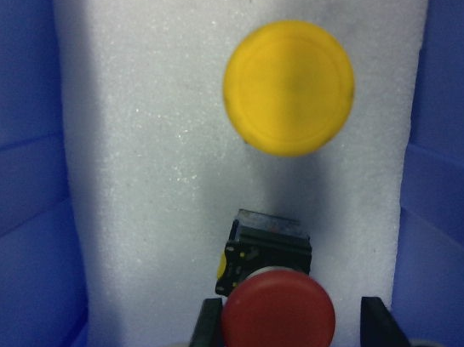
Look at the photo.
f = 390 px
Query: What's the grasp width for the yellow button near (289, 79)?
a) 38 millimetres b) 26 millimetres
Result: a
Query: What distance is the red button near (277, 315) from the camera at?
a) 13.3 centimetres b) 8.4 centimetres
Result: a
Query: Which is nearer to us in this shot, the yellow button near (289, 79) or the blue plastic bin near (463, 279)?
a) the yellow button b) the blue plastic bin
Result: a
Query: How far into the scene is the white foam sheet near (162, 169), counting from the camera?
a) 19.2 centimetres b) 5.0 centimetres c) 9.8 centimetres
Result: a
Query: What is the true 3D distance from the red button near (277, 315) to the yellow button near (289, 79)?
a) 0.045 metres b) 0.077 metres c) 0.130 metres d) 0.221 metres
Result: b
